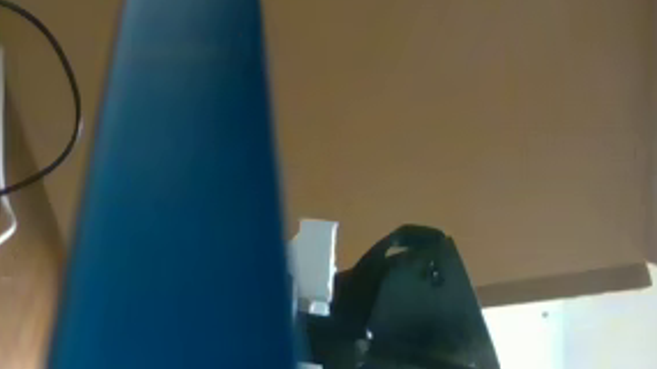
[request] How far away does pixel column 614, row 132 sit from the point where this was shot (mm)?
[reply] 967mm.
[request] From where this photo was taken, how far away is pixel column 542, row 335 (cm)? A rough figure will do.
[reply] 327cm.
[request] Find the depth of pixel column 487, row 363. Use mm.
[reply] 292mm.
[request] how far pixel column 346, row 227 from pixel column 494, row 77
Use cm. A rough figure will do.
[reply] 26cm.
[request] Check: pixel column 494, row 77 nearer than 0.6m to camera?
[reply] No.
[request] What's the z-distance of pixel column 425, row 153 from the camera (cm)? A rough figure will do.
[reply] 96cm.
